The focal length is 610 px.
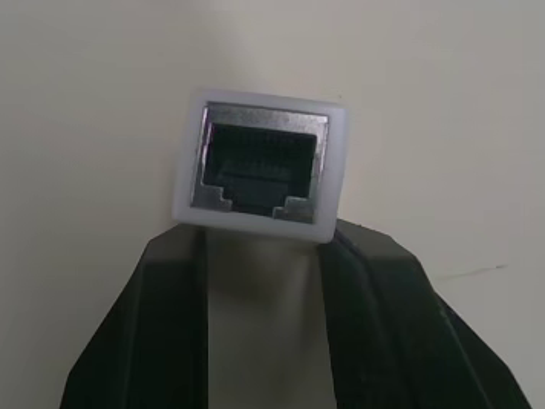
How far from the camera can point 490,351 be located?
7.0cm

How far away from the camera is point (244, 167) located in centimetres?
8.4

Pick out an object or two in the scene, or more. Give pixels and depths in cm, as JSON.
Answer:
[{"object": "coupler", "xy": [261, 157], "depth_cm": 8.4}]

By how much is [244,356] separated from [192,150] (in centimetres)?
3.4

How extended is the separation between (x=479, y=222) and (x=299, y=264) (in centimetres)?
3.0

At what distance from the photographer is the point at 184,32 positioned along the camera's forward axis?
109mm

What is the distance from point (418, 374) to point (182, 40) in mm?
72

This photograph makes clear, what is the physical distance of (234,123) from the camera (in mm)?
83

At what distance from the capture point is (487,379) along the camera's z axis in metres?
0.067

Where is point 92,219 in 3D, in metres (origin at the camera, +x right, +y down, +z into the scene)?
(-0.031, 0.003, 0.102)

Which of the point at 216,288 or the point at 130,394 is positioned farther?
the point at 216,288

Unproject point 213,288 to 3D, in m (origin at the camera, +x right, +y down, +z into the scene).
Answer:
(-0.010, 0.014, 0.099)

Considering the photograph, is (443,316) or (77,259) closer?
(443,316)

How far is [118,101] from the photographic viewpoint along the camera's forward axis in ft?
0.349

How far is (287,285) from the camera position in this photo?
3.91 inches

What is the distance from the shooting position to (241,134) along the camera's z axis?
8.3 centimetres
